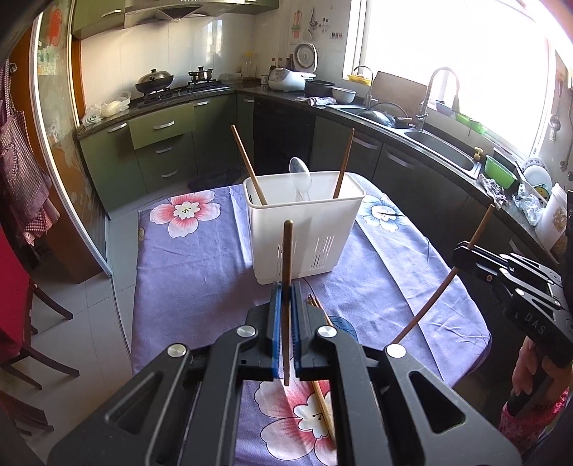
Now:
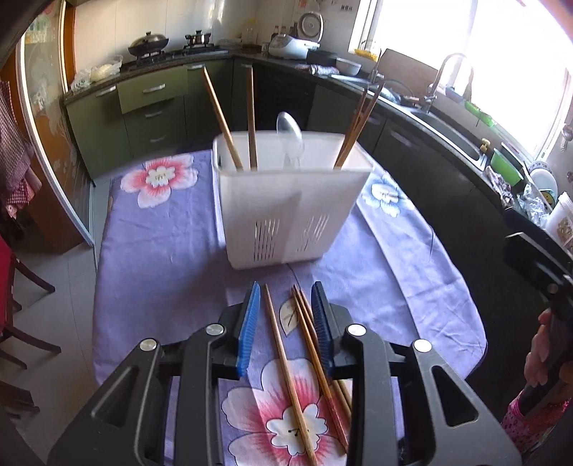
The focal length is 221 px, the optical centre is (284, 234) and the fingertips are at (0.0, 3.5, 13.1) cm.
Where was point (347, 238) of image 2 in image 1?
[352, 254]
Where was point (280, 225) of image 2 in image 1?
[297, 246]
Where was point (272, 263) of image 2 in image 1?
[291, 277]
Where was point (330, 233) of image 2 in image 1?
[336, 250]
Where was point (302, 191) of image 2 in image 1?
[312, 217]
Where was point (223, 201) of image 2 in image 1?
[254, 229]
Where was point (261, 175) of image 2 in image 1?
[282, 206]
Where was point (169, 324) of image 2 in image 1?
[207, 333]
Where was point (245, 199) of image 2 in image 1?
[271, 225]
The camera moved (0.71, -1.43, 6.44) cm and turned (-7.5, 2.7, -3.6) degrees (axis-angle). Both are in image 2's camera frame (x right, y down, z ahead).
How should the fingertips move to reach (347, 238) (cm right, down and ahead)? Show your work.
Same point in image 1: (352, 254)
Lens distortion: small
With the camera's turn undone = (352, 254) rotated by (7.5, -2.7, 3.6) degrees = (340, 229)
Shift in y = 229 - 238 = -9 px, too small to triangulate
Depth: about 34.1 cm
Right of the camera: about 10.0 cm
Down from the camera: about 0.7 cm
From the fingertips = (right, down, depth) - fingertips = (10.0, 0.7, 34.1) - (0.0, 3.5, 13.1) = (10.0, -2.8, 21.0) cm
Between the fingers? no
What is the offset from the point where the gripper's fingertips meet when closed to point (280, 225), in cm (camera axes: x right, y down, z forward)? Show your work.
Same point in image 1: (297, 246)
Lens distortion: small
With the camera's turn undone = (297, 246) rotated by (7.5, -2.7, 3.6) degrees = (287, 218)
Shift in x = 287 - 280 = 7 px, too small to triangulate
Depth: about 22.2 cm
Right of the camera = (x - centre x) * depth / focal length = (280 - 284) * 22.2 / 221 = -0.4 cm
Down from the camera = (y - centre y) * depth / focal length = (225 - 234) * 22.2 / 221 = -0.9 cm
From the fingertips = (right, down, depth) - fingertips = (-0.4, -0.9, 22.2) - (0.0, 3.5, 13.1) = (-0.4, -4.4, 9.1) cm
Between the fingers? no
